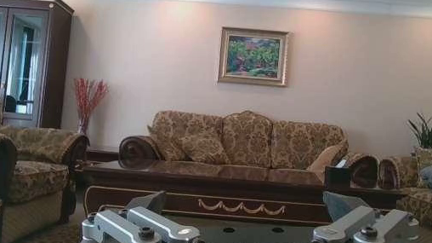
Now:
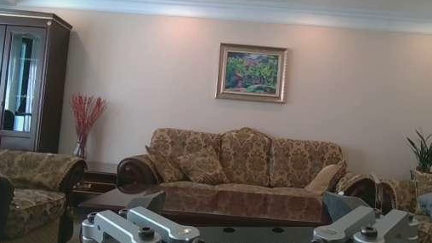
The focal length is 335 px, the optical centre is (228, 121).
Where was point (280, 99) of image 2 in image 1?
[281, 82]
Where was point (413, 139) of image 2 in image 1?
[415, 121]
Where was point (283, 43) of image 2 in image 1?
[285, 27]
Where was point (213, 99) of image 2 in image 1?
[215, 82]
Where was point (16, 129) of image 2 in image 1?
[18, 111]
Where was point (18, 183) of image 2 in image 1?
[21, 156]
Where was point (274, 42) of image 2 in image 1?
[275, 26]
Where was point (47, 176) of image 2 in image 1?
[49, 149]
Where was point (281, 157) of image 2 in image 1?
[283, 139]
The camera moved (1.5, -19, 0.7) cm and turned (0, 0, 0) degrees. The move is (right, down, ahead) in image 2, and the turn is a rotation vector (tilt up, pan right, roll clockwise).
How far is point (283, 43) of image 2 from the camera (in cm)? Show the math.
Match in image 1: (285, 27)
Lens distortion: small
With the camera's turn undone = (285, 27) rotated by (0, 0, 0) degrees = (285, 27)
Parallax in y = 27 - 43 = -16 px
Pixels from centre = 27 - 121 = -94 px
Depth = (focal length * move down - pixels from centre * move ahead) / parallax = (335 * (-19) - (-94) * 0.7) / (-16) = (-6365 - (-65.8)) / (-16) = -6299.2 / (-16) = 393.7 cm
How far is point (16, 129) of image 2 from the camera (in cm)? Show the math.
Match in image 1: (18, 111)
Lens distortion: small
With the camera's turn undone = (18, 111) rotated by (0, 0, 0) degrees = (18, 111)
Parallax in y = 111 - 129 = -18 px
Pixels from centre = 111 - 121 = -10 px
Depth = (focal length * move down - pixels from centre * move ahead) / parallax = (335 * (-19) - (-10) * 0.7) / (-18) = (-6365 - (-7)) / (-18) = -6358 / (-18) = 353.2 cm
